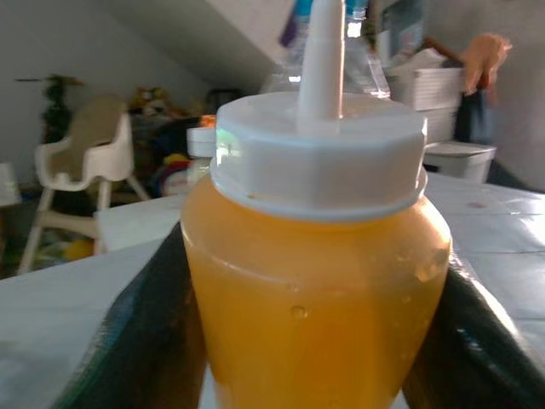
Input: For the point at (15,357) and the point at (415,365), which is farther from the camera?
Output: point at (15,357)
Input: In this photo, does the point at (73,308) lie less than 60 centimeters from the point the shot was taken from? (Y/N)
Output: Y.
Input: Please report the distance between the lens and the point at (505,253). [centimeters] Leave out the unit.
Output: 35.7
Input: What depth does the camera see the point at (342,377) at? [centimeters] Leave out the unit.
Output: 5.8
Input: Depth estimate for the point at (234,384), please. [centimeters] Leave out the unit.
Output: 6.5
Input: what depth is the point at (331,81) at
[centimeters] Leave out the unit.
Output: 6.0
